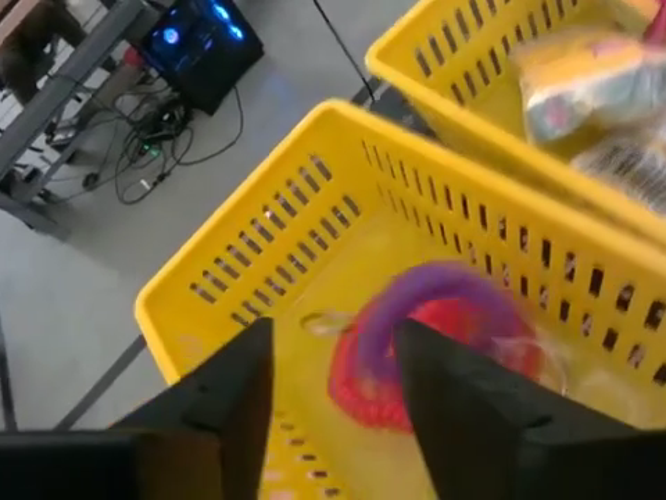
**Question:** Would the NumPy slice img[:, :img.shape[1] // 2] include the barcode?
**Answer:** no

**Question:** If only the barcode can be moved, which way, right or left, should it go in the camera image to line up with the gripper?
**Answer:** left

